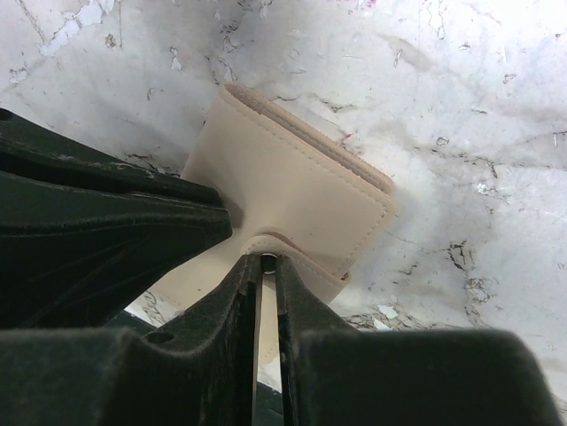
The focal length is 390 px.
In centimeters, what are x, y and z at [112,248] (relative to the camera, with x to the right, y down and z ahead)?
(-5.2, 1.1, 11.6)

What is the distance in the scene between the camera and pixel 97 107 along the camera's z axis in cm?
17.2

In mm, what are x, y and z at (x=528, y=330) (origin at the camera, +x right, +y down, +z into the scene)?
(99, 47, 154)

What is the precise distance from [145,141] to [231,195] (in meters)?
0.053

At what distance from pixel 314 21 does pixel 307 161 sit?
1.87 inches

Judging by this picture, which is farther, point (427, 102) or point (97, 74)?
point (97, 74)

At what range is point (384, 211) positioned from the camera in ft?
0.440

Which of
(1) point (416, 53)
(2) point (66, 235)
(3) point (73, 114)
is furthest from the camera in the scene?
(3) point (73, 114)

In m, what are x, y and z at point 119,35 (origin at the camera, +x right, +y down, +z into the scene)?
(-0.067, -0.072, 0.154)

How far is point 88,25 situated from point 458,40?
14.2 cm

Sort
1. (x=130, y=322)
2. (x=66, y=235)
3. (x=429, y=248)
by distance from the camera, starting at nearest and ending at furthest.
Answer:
(x=66, y=235) → (x=429, y=248) → (x=130, y=322)

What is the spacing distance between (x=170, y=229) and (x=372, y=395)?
0.106 m

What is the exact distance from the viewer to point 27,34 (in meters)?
0.167

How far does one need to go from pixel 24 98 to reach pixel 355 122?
0.159 metres

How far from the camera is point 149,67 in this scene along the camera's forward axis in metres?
0.156

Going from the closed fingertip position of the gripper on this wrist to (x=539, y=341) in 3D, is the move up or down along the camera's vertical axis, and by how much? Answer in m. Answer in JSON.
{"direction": "down", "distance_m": 0.032}

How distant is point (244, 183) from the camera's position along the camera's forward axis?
14.6cm

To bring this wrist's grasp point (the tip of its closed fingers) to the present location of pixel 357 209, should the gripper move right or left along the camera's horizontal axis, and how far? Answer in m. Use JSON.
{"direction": "right", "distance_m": 0.032}

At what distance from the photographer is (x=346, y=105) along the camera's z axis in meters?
0.139

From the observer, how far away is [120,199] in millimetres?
112

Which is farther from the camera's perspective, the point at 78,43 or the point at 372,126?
the point at 78,43

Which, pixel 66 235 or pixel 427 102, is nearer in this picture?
pixel 66 235

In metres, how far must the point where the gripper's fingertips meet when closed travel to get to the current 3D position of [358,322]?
0.059

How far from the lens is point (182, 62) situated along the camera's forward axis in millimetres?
151

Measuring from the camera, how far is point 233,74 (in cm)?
14.7

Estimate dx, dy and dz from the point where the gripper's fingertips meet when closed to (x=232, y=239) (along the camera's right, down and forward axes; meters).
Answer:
(-0.015, -0.009, 0.009)

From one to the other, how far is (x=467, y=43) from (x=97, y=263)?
134 millimetres
